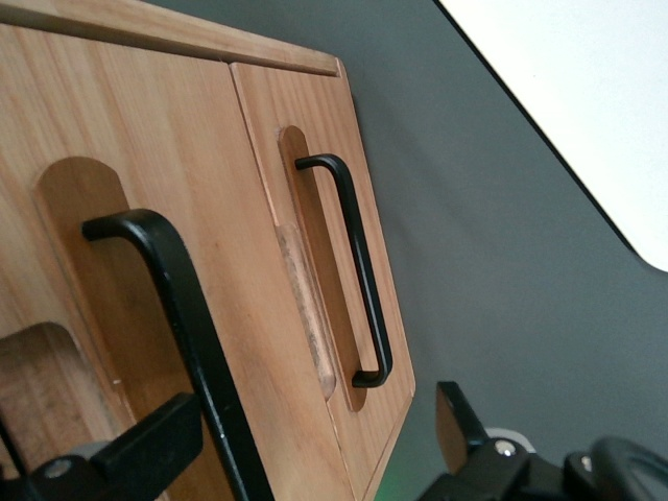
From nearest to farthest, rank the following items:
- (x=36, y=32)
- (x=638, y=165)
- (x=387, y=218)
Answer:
(x=36, y=32) < (x=638, y=165) < (x=387, y=218)

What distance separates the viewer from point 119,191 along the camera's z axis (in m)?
0.147

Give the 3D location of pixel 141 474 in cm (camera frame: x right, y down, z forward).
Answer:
(-4.1, 4.6, 8.2)

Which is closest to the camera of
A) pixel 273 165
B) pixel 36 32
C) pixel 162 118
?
pixel 36 32

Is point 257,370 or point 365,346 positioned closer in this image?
point 257,370

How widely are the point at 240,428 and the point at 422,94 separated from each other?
0.296 meters

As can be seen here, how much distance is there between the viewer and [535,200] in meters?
0.327

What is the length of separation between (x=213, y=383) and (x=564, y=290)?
31.2cm

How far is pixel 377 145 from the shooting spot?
0.369 meters

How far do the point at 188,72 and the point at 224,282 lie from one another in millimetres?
101

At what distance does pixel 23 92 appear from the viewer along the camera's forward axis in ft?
0.410

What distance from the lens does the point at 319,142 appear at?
0.974 feet

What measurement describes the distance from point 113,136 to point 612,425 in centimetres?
43.9

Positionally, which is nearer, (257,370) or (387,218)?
(257,370)

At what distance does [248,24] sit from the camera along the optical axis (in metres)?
0.383

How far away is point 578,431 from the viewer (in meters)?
0.373

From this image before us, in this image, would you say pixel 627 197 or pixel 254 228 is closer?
pixel 254 228

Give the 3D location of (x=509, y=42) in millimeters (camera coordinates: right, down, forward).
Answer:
(128, -156, 298)

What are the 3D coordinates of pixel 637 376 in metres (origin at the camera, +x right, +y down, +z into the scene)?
(0.252, 0.106, 0.337)

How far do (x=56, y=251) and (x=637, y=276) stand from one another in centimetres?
37.5

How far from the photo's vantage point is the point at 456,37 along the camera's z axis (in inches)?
12.36

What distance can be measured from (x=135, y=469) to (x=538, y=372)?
370 mm

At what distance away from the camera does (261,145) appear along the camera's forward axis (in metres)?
0.232
